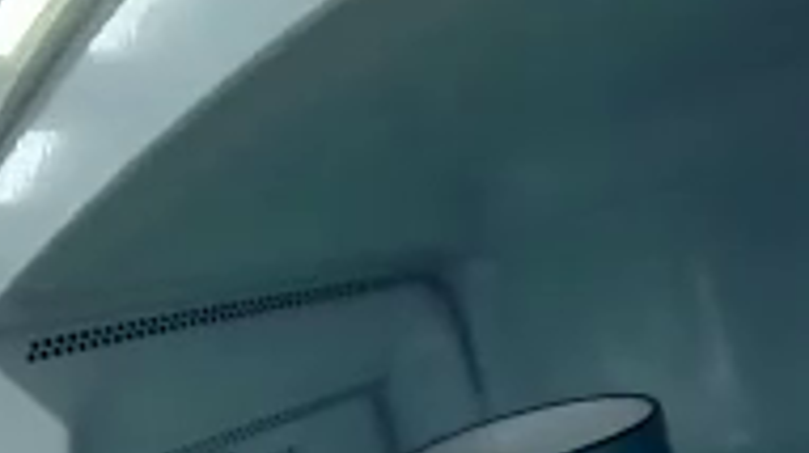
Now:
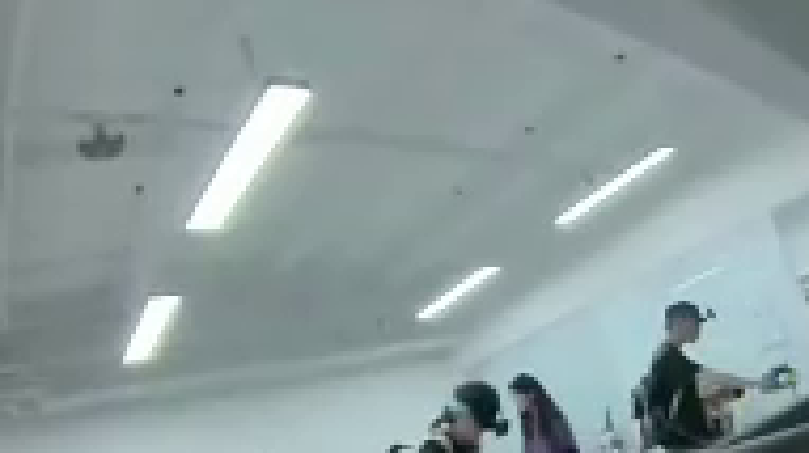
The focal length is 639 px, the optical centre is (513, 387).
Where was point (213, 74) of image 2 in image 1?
out of view
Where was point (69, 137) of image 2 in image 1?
out of view
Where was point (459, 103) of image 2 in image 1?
out of view
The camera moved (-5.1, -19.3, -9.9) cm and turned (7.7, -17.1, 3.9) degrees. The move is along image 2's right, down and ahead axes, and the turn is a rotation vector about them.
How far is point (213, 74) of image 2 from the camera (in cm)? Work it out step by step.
In image 1: out of view, so can't triangulate
Depth by eye ~ 304.1 cm
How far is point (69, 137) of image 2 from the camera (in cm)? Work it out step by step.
In image 1: out of view, so can't triangulate
Depth by eye ~ 295.6 cm
